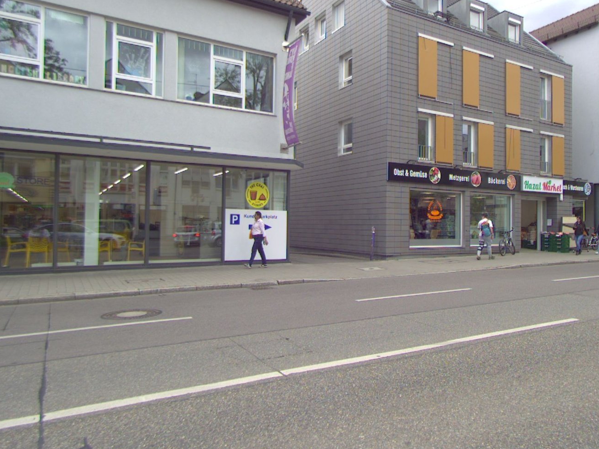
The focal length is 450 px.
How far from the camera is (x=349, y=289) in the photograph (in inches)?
363

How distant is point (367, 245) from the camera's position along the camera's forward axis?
1724 centimetres

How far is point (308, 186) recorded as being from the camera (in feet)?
69.9

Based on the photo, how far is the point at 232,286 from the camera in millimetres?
10097

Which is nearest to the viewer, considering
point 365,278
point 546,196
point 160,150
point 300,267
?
point 365,278

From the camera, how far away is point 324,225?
66.1 feet

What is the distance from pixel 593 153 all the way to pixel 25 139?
2526 centimetres

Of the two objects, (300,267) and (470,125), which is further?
(470,125)

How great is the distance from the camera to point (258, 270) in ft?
39.6

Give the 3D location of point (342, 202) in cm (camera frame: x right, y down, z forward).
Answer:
(180, -86, 1874)

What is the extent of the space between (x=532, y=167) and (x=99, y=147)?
59.3ft

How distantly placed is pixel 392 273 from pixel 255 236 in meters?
4.21

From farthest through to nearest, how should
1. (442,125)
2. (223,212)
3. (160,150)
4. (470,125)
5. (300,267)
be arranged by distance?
(470,125)
(442,125)
(223,212)
(300,267)
(160,150)

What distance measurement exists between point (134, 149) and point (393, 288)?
7.29 meters

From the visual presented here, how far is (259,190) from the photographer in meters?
14.5

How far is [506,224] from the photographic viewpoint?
19920 millimetres

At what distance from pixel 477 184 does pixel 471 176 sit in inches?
19.5

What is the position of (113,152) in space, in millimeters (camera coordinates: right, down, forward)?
(-4972, -1854, 12374)

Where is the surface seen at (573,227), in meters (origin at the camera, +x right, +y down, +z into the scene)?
(12.21, 0.14, 19.48)

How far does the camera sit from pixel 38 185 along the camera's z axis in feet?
38.6

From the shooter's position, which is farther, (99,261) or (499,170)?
(499,170)

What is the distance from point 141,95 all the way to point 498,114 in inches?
579
